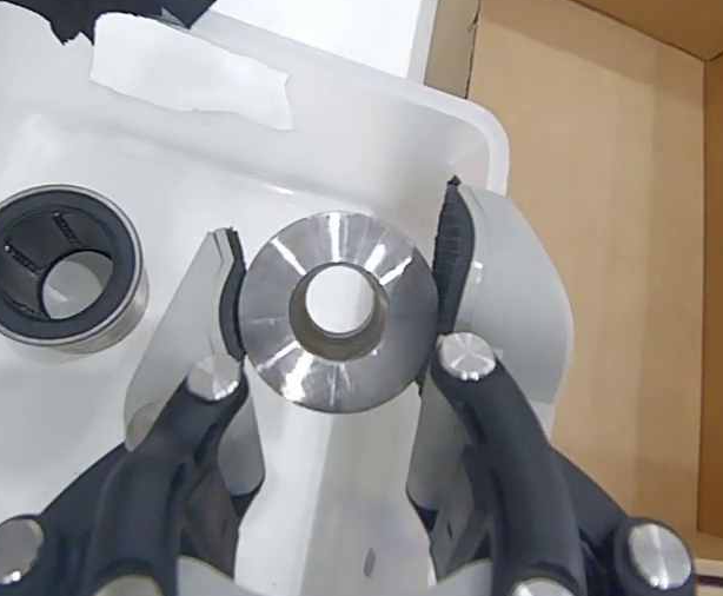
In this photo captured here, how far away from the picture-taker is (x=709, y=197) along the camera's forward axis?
35.4 centimetres

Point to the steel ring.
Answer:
(333, 329)

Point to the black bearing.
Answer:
(58, 270)

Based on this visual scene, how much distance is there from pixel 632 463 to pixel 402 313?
26.1 centimetres

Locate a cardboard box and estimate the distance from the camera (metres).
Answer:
(604,199), 0.332 metres

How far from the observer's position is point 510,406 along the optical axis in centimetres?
8.4

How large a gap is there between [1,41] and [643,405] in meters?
0.354

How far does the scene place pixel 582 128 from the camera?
0.333m

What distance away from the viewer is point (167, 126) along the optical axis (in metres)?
0.243

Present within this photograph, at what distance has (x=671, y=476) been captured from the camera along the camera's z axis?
321mm

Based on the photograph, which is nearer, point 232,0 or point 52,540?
point 52,540

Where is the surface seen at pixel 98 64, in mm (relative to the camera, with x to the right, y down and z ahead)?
(-102, -89, 204)

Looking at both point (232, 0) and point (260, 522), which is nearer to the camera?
point (260, 522)

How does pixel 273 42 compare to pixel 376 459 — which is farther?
pixel 376 459

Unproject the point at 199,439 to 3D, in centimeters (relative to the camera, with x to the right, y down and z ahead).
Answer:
(-2.4, 2.0, 8.4)

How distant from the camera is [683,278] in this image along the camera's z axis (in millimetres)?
342

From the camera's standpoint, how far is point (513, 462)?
77 mm

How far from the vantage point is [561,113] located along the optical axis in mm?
330

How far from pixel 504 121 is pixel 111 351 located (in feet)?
0.780
